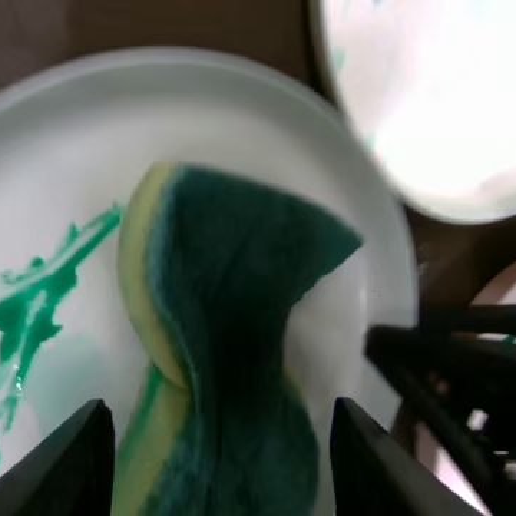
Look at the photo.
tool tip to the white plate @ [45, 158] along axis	0.062 m
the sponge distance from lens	0.127 m
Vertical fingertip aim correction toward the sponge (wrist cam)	up
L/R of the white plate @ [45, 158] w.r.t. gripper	left
